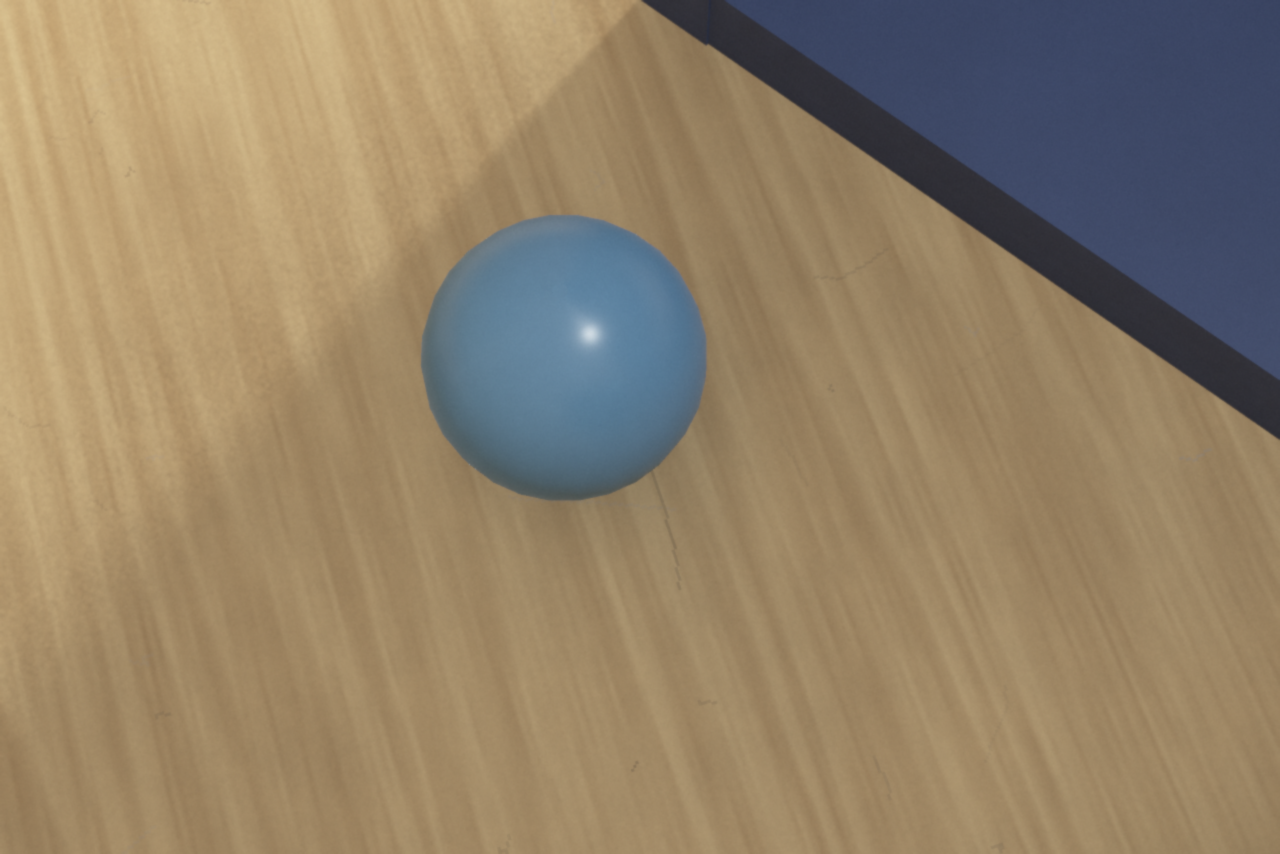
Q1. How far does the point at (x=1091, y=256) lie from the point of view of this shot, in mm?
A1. 322

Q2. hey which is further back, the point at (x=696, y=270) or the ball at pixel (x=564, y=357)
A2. point at (x=696, y=270)

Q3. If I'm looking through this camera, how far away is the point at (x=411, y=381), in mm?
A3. 328

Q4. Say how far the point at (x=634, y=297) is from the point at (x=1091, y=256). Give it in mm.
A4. 80

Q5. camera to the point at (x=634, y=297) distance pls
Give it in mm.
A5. 290

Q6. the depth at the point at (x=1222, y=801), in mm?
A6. 301

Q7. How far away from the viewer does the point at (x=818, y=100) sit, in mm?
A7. 344

